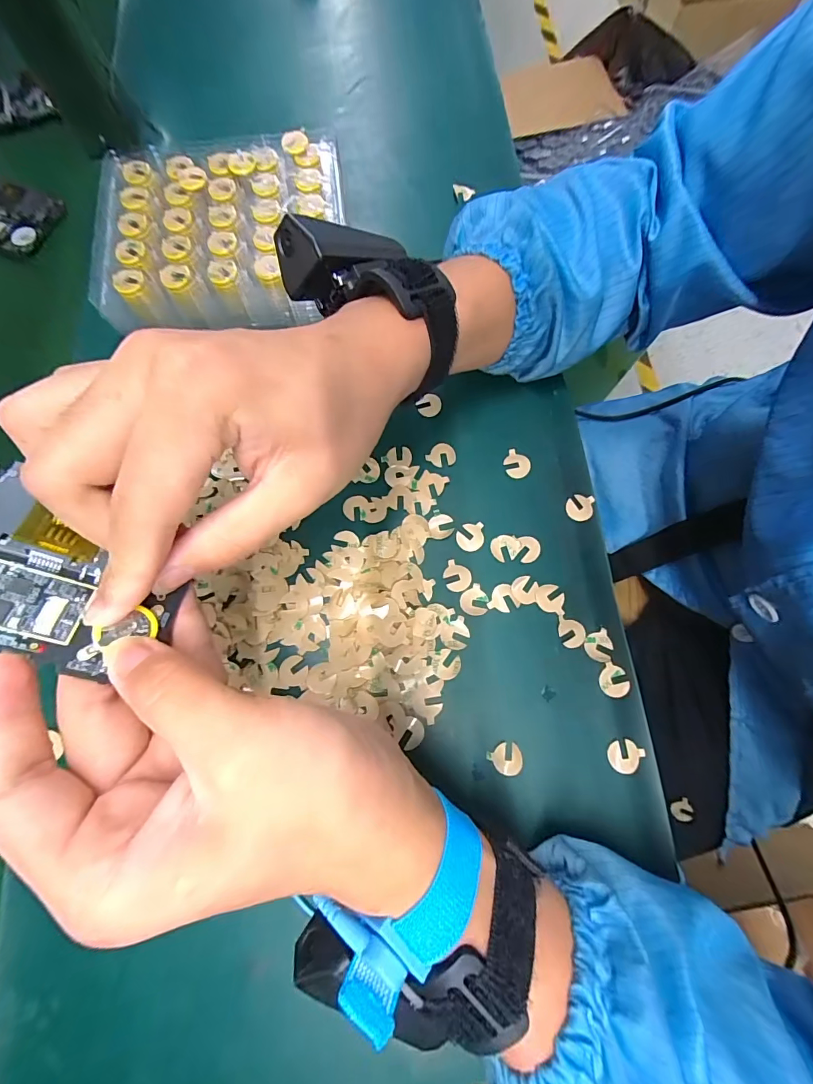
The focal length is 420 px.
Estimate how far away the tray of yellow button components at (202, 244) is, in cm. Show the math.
Endpoints: (96, 219), (343, 219)
Real size ≈ 18.2 cm
Size in pixels = 343 - 96 = 247 px
Distance = focal length × real size / size in pixels = 420 × 18.2 / 247 = 30.9 cm
